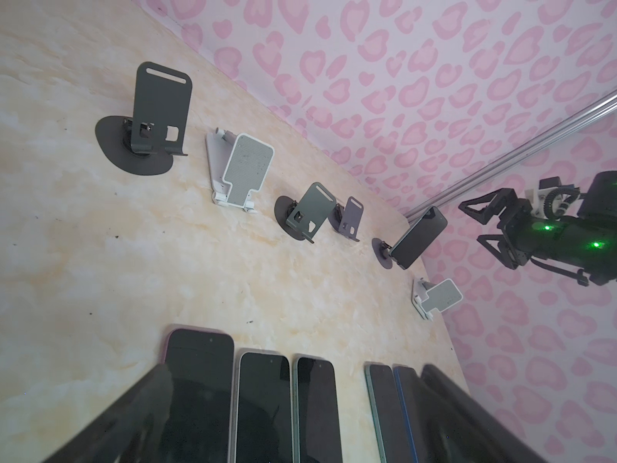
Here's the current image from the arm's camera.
State the gripper-frame displacement from the fingertips to the dark phone stand at pixel (141, 151). Give it in centimetres. Number only. Use signs: + is left and up and forward.
[15.8, 3.4, 22.6]
